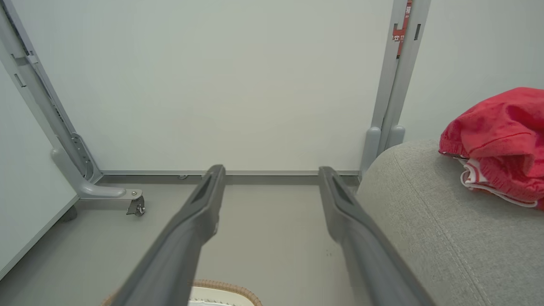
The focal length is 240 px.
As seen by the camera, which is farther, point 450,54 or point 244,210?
point 244,210

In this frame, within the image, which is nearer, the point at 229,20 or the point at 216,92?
the point at 229,20

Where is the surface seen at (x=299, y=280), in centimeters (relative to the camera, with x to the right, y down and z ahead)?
(6.5, 29.9, 54.4)

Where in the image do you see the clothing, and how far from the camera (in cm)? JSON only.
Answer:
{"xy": [511, 139], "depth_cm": 21.5}

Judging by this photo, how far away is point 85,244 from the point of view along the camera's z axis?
652 mm

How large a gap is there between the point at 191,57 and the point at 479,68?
723mm

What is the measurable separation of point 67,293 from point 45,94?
554mm

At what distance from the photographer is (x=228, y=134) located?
71.2 cm

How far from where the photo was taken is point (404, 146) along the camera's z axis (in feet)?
1.366

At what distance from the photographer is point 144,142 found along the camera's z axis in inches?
29.34

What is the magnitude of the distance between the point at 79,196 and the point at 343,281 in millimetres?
813

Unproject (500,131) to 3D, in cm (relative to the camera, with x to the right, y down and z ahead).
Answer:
(22.1, -2.1, 22.4)

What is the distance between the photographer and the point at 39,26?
55.9cm

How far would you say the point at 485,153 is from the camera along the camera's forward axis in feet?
0.768

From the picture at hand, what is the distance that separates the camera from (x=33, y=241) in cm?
56.5

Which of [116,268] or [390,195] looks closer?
[390,195]

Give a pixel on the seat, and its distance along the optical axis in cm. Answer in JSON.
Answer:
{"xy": [459, 239], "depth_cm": 25.3}

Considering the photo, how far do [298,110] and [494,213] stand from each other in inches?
18.68

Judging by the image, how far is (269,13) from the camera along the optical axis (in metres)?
0.534
